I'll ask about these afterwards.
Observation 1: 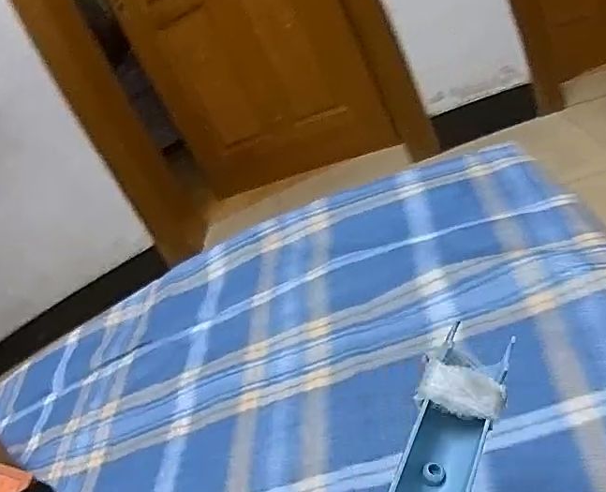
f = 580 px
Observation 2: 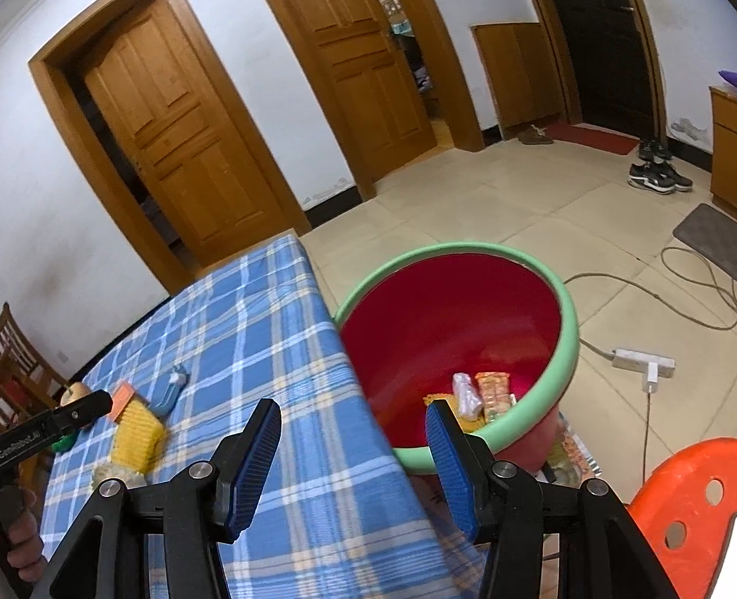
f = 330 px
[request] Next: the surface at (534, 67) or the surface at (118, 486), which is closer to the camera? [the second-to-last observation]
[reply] the surface at (118, 486)
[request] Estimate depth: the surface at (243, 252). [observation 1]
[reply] approx. 42 cm
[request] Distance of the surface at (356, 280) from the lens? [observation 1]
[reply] approx. 33 cm
